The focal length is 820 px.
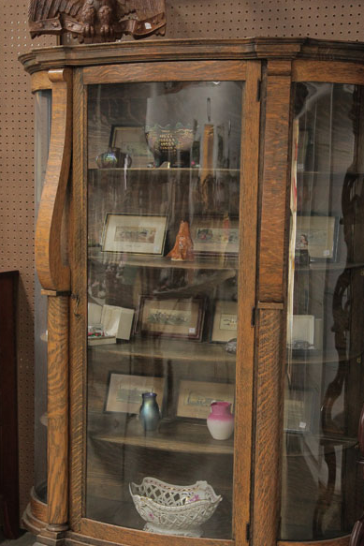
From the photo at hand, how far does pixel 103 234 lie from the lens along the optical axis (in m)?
3.00

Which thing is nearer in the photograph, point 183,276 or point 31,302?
point 183,276

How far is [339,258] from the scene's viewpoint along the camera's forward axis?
9.43 feet

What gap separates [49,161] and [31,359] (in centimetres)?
107

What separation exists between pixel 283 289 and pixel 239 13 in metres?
1.22

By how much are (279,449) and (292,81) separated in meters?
1.24

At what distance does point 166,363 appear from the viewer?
2.99 meters

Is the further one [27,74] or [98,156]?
[27,74]

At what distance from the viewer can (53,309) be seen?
9.92 ft

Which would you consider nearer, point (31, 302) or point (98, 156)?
point (98, 156)

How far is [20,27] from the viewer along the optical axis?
3624mm

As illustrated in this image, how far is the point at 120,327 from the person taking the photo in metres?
3.02

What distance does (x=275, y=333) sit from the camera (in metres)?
2.77

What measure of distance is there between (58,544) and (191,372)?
2.72 ft

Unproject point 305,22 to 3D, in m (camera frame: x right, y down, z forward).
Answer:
(0.48, -0.98, 3.23)

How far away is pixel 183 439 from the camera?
297cm

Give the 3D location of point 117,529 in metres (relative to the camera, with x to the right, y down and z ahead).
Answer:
(-0.24, 0.94, 2.95)

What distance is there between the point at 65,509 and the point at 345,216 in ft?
4.94

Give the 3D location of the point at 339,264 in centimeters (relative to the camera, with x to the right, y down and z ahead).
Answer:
(56, -3, 288)

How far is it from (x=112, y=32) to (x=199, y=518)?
1.82m

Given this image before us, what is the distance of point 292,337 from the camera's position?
2.84 meters
